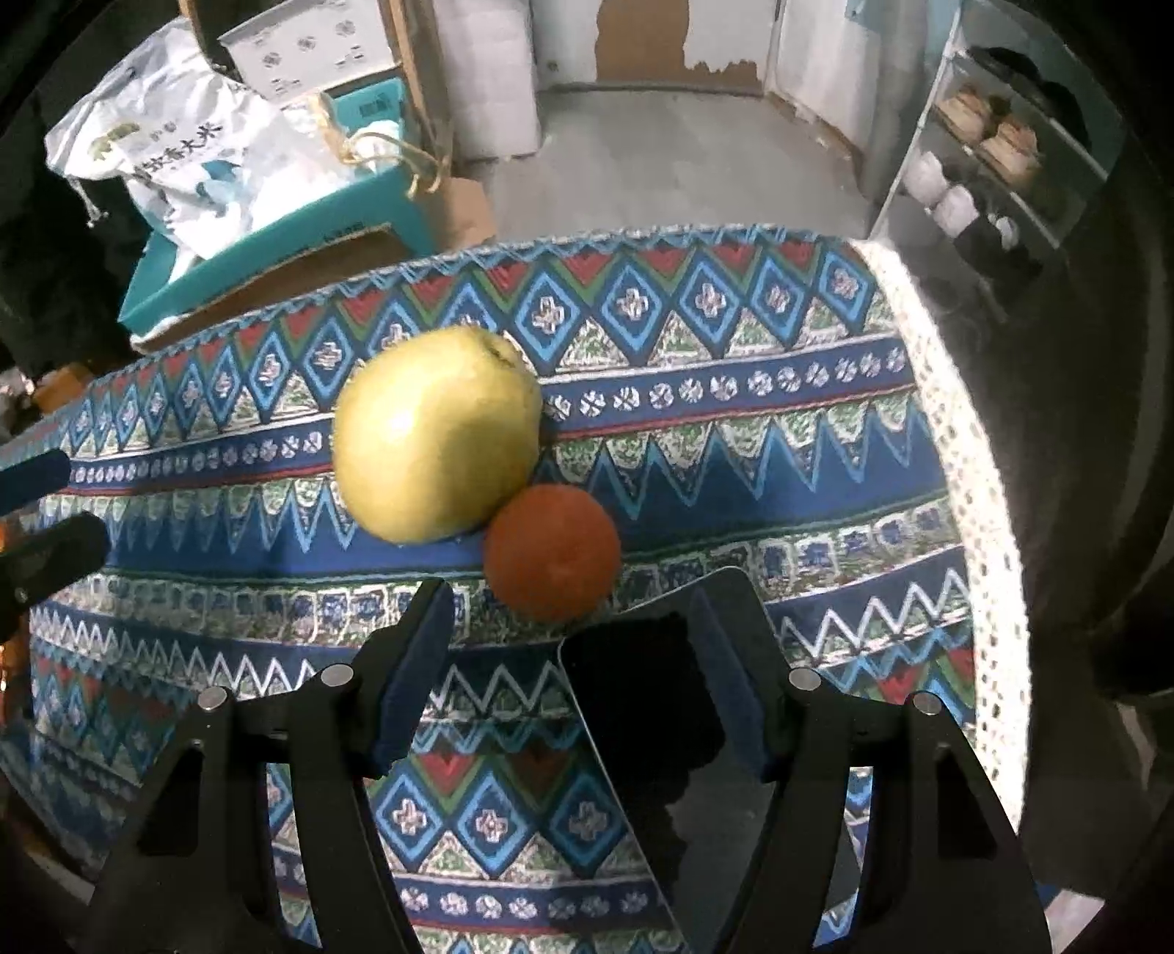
the yellow fruit at (438, 422) camera depth: 127 mm.
true width of the dark orange round fruit at (552, 544): 44 mm.
